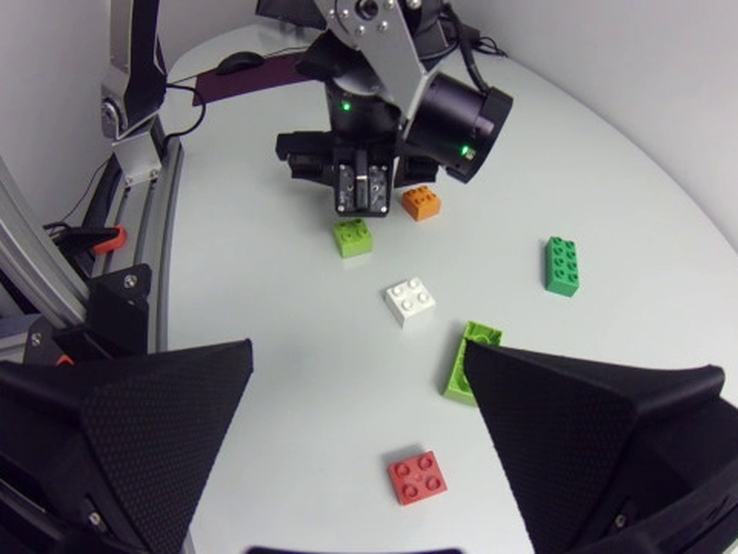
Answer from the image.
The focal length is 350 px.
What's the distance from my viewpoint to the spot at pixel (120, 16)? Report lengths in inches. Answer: 8.5 inches
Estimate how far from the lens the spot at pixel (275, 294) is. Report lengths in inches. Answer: 12.4 inches
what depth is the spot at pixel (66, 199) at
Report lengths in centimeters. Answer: 129.3 centimeters
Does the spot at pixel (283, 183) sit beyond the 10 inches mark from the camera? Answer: Yes
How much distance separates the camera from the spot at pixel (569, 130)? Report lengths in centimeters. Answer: 55.5 centimeters
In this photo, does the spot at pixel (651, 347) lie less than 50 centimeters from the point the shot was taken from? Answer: Yes
